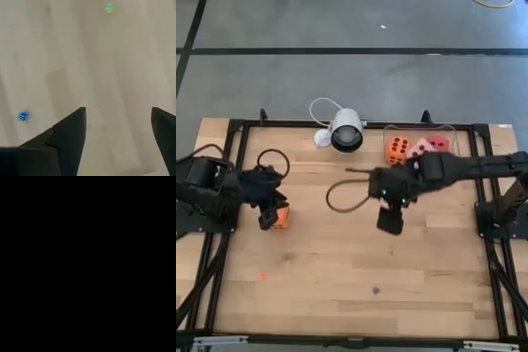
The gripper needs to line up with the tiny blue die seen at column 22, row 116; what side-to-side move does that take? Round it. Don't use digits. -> Left: nineteen centimetres.
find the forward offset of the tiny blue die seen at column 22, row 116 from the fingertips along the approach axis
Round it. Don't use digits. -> Twenty centimetres.
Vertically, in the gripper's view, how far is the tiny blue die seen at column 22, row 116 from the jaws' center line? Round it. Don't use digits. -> Down: twelve centimetres.
